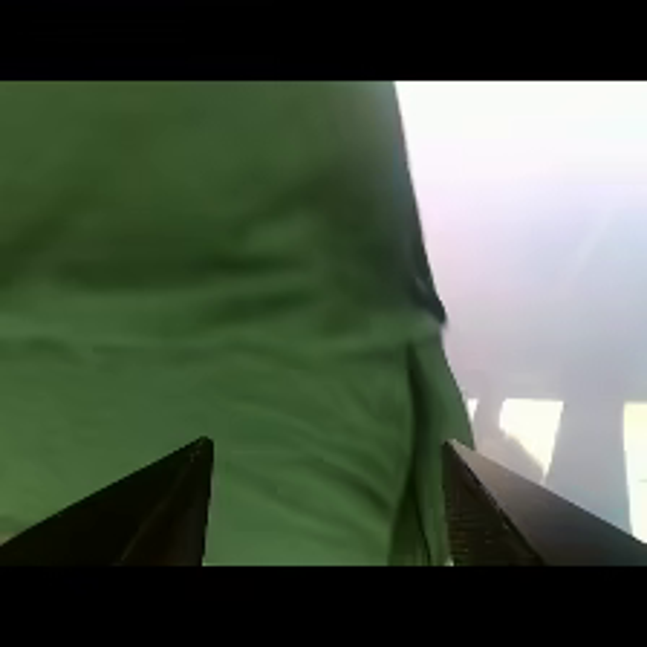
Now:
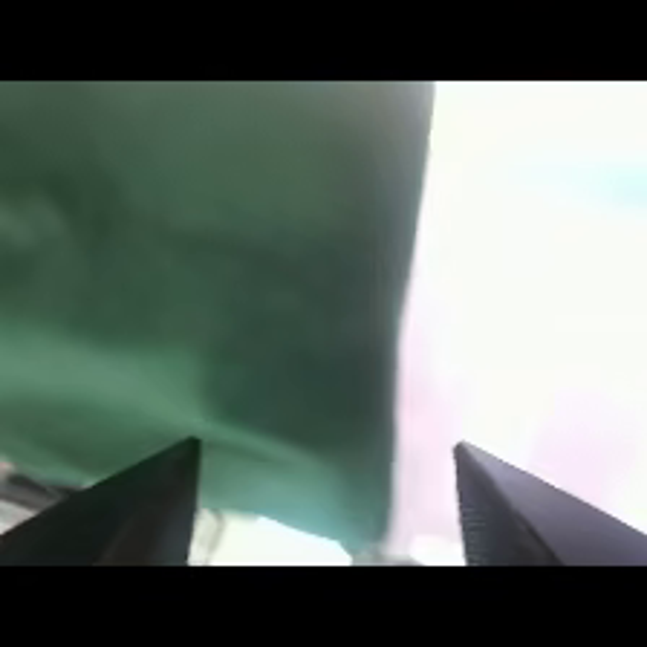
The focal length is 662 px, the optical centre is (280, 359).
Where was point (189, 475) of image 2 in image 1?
on the gripper
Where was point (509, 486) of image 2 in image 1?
on the gripper
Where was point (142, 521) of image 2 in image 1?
on the gripper
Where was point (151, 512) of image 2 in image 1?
on the gripper
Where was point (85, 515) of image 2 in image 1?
on the gripper
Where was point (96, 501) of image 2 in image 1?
on the gripper
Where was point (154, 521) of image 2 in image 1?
on the gripper
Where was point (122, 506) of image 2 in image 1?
on the gripper
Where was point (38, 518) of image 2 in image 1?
on the gripper
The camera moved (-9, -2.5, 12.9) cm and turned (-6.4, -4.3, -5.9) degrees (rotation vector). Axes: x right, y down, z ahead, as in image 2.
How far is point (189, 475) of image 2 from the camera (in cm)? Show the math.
In image 1: it moves with the camera, so can't triangulate
Depth ≈ 15.9 cm
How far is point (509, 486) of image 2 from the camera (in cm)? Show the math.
In image 1: it moves with the camera, so can't triangulate
Depth ≈ 13.8 cm
